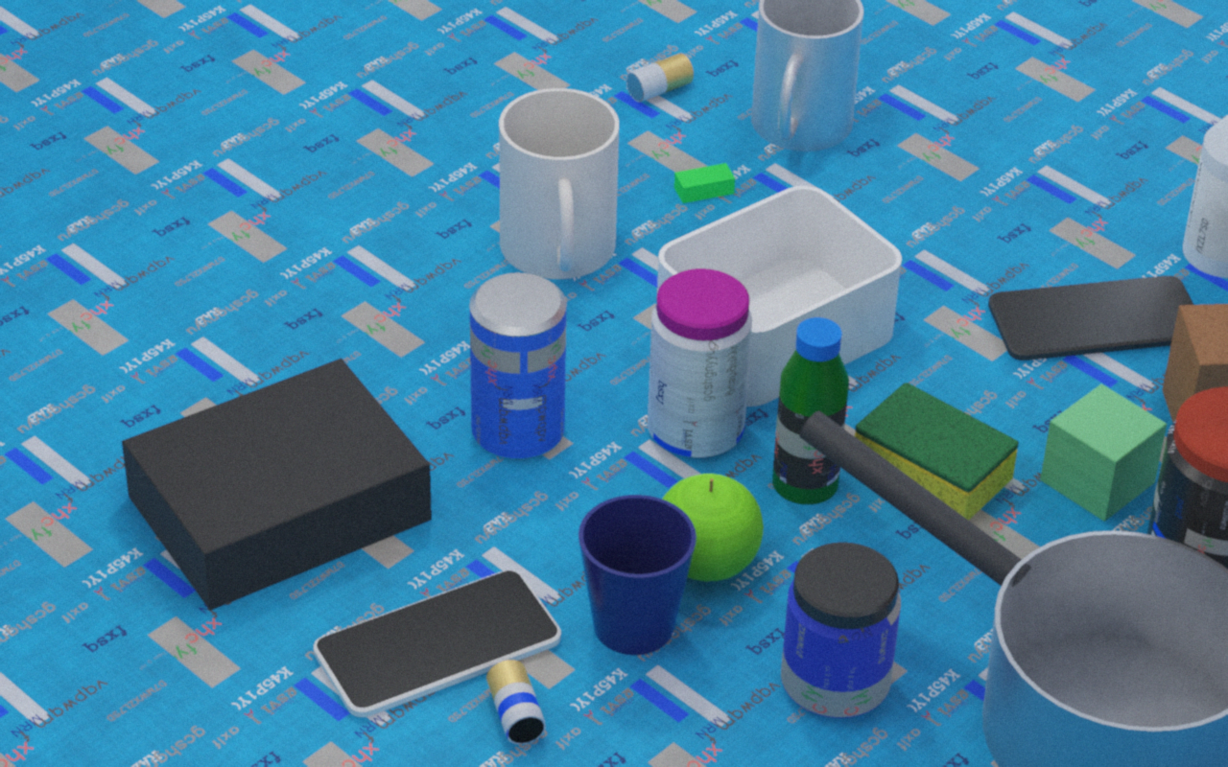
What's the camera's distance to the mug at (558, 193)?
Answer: 209 cm
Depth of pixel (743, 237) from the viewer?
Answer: 211 cm
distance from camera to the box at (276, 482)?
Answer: 189 cm
